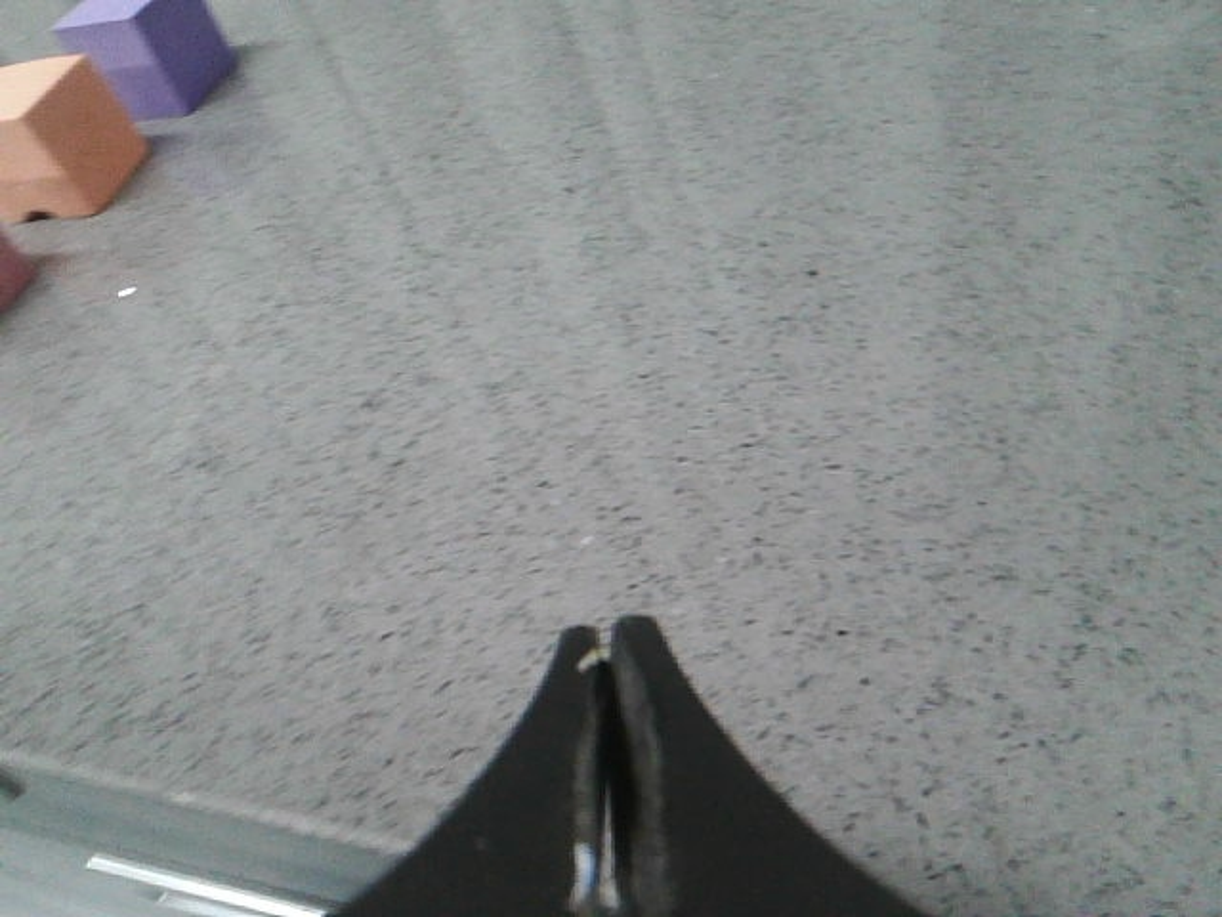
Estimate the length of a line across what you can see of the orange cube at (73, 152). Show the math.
True size ≈ 8.0 cm
Edge pixels: (73, 56), (73, 216)
Size in the image = 216 - 56 = 160 px
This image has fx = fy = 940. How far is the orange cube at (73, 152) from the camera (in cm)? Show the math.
Depth = focal length · true size / size in the image = 940 · 8.0 / 160 = 47.0 cm
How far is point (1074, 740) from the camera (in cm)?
21.5
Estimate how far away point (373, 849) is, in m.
0.238
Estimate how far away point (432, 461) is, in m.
0.321
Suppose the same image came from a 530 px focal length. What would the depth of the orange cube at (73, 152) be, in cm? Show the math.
Depth = focal length · true size / size in the image = 530 · 8.0 / 160 = 26.5 cm
